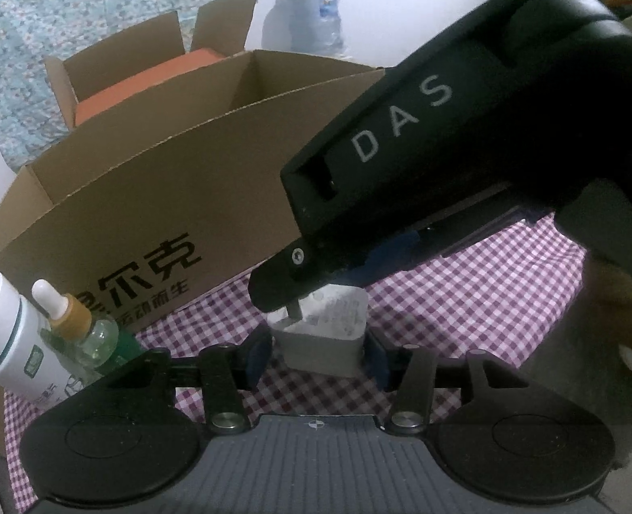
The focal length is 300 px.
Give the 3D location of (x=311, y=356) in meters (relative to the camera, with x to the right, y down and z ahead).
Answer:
(-0.002, 0.044, 0.129)

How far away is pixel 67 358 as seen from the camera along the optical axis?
11.8cm

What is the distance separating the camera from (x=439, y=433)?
54 millimetres

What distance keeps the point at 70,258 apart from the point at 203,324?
9.6 cm

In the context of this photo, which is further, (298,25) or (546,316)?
(298,25)

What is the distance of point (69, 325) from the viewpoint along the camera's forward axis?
103 mm

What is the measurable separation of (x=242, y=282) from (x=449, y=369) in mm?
151

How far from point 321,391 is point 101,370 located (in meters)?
0.119

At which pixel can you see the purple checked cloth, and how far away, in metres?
[479, 302], 0.174 metres

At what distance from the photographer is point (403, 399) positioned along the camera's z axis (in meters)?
0.070

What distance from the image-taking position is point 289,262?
3.54 inches

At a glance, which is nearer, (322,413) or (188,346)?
(322,413)

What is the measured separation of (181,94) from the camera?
0.283 meters

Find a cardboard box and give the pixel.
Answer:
(175, 189)

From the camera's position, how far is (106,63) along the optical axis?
0.642 m

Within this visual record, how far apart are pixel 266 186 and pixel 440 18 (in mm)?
2436

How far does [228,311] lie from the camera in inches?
7.48

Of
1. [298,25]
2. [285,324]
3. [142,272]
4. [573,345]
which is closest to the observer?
[285,324]

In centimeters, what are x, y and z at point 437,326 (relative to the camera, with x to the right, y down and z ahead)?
(7.3, 4.1, 16.8)

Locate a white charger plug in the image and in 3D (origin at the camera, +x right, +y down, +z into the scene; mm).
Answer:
[321, 339], at (2, 32, 117)
